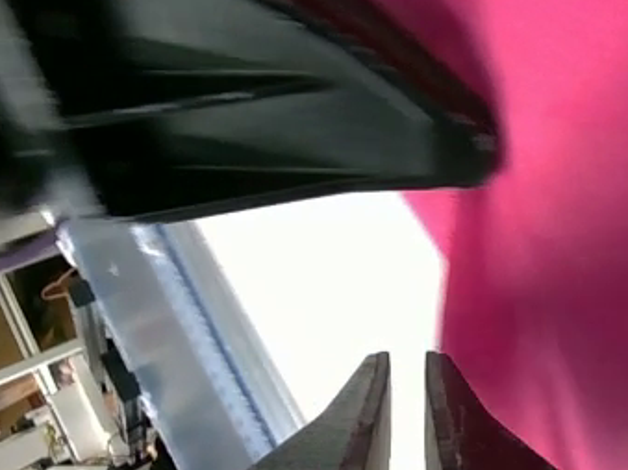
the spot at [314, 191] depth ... 15.1 centimeters.
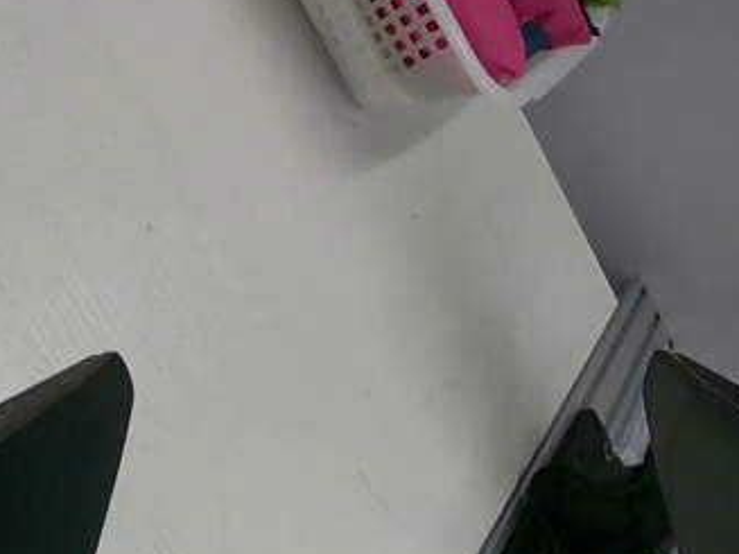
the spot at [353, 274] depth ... 51.3 centimeters.
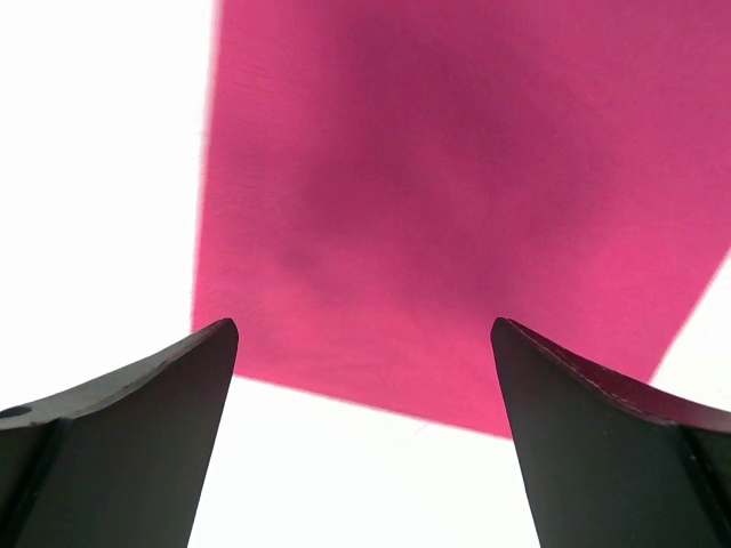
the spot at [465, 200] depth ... 17.3 centimeters.
